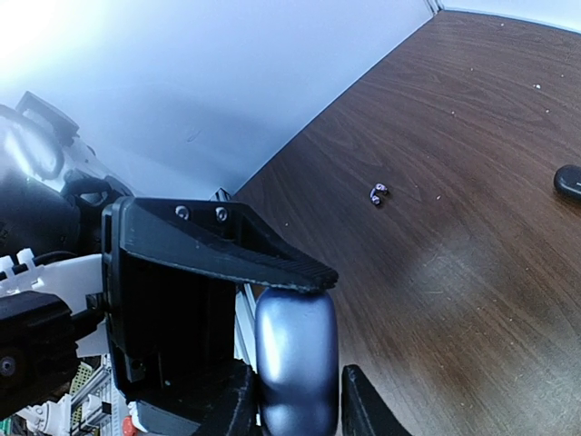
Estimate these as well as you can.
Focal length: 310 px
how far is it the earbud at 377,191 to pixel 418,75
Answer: About 266 mm
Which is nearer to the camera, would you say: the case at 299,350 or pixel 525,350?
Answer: The case at 299,350
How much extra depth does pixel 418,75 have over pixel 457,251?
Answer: About 196 mm
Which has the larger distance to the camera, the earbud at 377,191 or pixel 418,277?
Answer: The earbud at 377,191
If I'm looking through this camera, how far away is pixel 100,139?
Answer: About 552 mm
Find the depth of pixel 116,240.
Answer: About 109 mm
